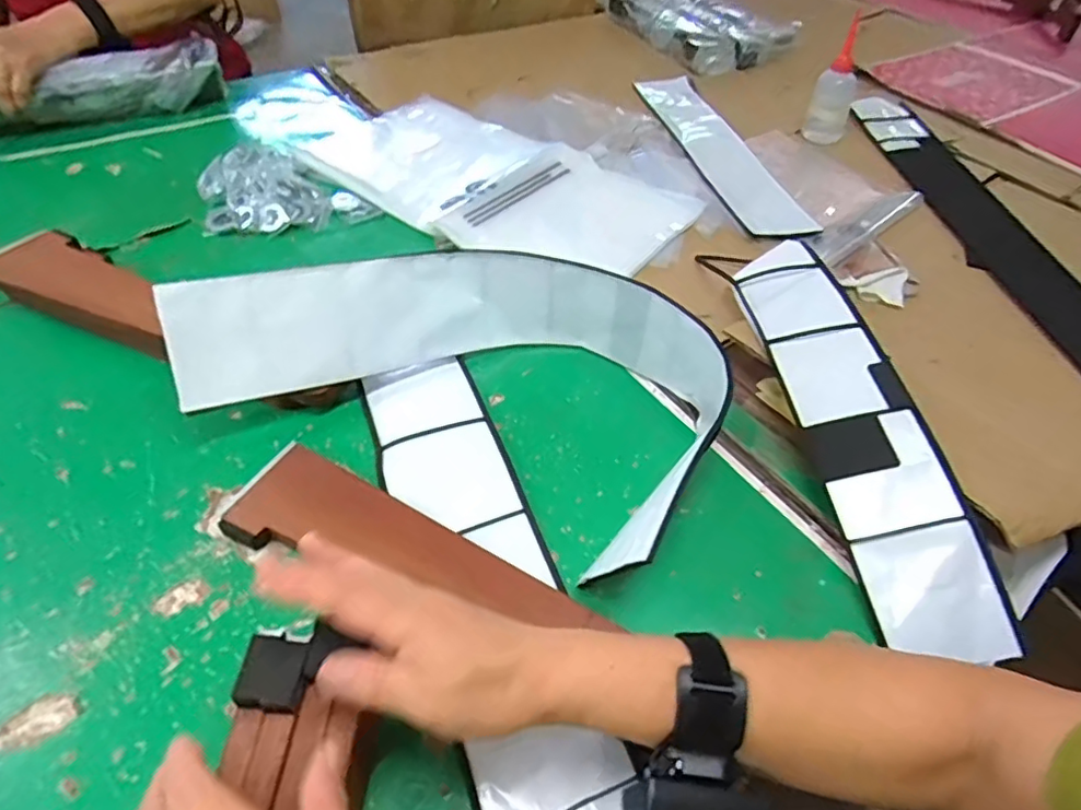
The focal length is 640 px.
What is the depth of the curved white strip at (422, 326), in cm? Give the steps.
Opposite edges: (152, 286), (670, 512)
Real size ≈ 48.1 cm
Size in the image = √((670 − 152)² + (512 − 286)²) = 565 px
Depth = focal length × real size / size in the image = 640 × 48.1 / 565 = 54.5 cm
